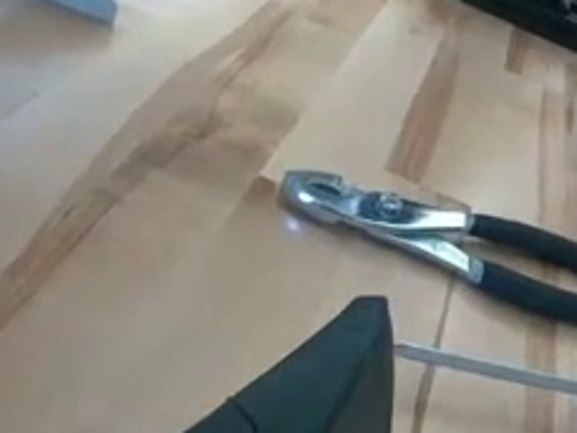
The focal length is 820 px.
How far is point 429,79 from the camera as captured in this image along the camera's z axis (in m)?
0.460

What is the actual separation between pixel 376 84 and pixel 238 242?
17.1 centimetres

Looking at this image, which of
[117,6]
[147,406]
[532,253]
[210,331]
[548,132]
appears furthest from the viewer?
[548,132]

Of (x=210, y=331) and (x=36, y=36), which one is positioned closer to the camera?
(x=210, y=331)

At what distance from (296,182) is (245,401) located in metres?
0.249

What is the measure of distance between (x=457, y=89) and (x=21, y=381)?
0.307 meters

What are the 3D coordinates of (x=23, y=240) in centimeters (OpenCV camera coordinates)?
(-7.9, 0.7, 26.9)

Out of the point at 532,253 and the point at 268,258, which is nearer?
the point at 268,258

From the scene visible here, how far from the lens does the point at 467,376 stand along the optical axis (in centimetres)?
27.0

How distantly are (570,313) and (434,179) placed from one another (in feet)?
0.308

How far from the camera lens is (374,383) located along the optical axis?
0.087 m

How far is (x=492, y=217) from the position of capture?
13.37 inches

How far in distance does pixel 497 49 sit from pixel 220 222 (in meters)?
0.305

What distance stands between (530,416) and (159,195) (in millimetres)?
151

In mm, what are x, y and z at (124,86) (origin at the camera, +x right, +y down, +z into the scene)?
(-66, -54, 358)

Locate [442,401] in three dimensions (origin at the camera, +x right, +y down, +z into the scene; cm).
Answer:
(4.9, 5.9, 25.8)

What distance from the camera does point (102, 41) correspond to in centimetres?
38.4

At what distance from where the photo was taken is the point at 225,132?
1.155 ft

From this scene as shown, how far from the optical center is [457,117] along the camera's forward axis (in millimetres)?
432

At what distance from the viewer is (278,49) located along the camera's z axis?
0.432 m

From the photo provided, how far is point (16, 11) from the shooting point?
382 millimetres

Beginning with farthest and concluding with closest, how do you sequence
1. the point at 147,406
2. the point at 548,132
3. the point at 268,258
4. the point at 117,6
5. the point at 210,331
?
1. the point at 548,132
2. the point at 117,6
3. the point at 268,258
4. the point at 210,331
5. the point at 147,406

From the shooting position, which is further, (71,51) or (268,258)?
(71,51)
